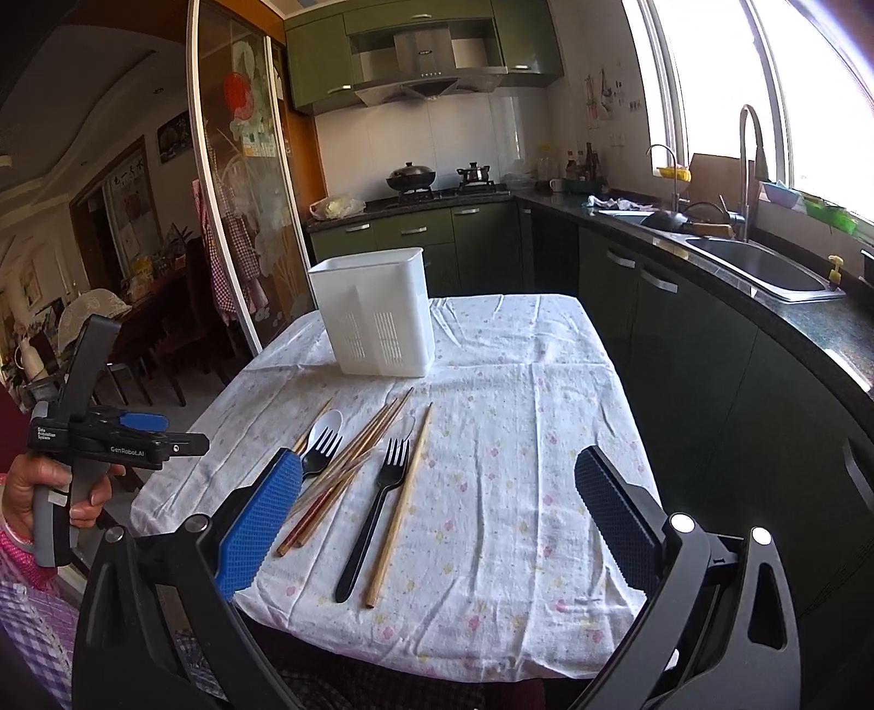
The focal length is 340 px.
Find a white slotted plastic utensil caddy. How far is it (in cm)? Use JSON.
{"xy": [371, 299], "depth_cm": 38.8}
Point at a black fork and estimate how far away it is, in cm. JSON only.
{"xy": [393, 469], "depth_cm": 30.8}
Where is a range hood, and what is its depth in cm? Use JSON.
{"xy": [429, 72], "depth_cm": 143.4}
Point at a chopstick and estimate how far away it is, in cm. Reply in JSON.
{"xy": [402, 506], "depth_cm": 26.9}
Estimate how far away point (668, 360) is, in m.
0.621
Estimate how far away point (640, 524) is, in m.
0.066
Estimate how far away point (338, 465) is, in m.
0.322
